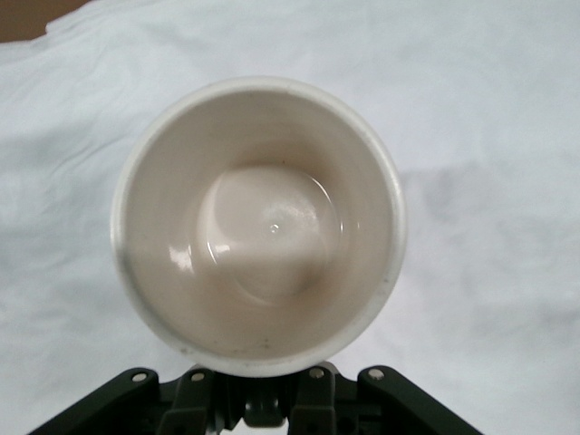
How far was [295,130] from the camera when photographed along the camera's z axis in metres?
0.14

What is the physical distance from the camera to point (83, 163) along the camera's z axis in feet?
1.07

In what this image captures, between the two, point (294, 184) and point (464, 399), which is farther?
point (464, 399)

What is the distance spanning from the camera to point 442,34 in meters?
0.27

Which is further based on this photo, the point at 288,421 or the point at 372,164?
the point at 372,164

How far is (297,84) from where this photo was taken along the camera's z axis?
4.65 inches

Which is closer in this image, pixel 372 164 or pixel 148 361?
pixel 372 164

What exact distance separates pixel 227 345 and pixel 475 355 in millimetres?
210

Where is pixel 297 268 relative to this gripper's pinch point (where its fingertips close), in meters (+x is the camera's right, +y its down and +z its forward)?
(0.014, -0.034, 0.020)

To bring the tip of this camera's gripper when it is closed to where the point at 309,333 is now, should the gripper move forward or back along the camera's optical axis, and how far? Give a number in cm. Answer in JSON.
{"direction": "back", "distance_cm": 3.4}

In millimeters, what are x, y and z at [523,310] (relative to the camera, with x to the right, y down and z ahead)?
(166, 66, 250)

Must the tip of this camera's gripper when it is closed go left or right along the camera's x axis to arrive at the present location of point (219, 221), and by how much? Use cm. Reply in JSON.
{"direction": "left", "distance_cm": 2.7}

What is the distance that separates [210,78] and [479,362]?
1.020ft

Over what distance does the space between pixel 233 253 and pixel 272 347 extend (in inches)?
2.62

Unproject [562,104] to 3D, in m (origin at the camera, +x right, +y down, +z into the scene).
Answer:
(0.195, -0.082, 0.251)

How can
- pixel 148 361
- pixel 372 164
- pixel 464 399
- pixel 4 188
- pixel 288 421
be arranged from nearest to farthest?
1. pixel 288 421
2. pixel 372 164
3. pixel 464 399
4. pixel 148 361
5. pixel 4 188

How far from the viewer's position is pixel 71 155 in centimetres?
32.8

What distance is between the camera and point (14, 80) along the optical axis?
0.34 metres

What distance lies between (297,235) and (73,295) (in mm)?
258

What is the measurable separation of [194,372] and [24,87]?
1.213 feet

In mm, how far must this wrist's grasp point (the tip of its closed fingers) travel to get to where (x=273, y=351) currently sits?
44

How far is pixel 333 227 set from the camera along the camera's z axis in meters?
0.18

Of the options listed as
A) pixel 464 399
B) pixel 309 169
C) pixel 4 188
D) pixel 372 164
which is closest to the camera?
pixel 372 164

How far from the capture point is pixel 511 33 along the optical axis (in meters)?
0.26

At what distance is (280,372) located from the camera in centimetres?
11.0

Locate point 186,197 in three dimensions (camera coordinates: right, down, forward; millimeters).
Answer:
(-48, -10, 160)

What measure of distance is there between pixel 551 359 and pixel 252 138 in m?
0.26
